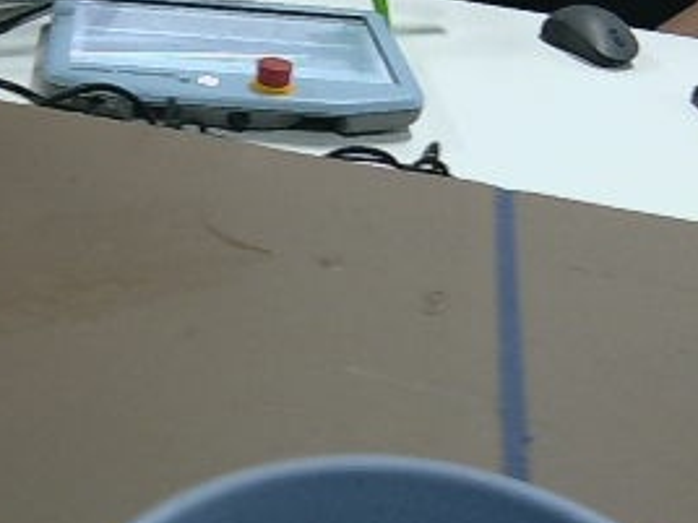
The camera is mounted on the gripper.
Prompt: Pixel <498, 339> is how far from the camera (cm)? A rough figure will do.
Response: About 52 centimeters from the camera.

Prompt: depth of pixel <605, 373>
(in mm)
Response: Pixel <605, 373> sits about 509 millimeters away.

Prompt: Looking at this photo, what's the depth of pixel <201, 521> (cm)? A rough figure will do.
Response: Approximately 19 centimeters.

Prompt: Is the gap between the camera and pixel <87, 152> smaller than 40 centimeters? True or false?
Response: false

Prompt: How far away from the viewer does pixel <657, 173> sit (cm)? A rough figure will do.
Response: Approximately 97 centimeters.

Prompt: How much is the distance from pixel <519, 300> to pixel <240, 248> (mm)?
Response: ~128 millimeters

